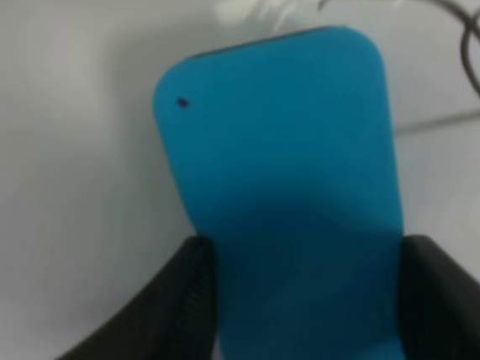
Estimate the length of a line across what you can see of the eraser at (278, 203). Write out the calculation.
Physical size ≈ 4.8 cm
Endpoints: (188, 214), (397, 190)
Size in pixels = sqrt((397 - 188)^2 + (214 - 190)^2) = 210 px
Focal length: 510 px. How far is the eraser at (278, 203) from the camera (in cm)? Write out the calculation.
Depth = focal length * physical size / size in pixels = 510 * 4.8 / 210 = 11.7 cm
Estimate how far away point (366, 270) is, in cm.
11.6
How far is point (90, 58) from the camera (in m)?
0.126
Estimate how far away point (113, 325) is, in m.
0.085
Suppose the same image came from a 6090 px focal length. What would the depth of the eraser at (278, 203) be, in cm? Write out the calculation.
Depth = focal length * physical size / size in pixels = 6090 * 4.8 / 210 = 139.2 cm
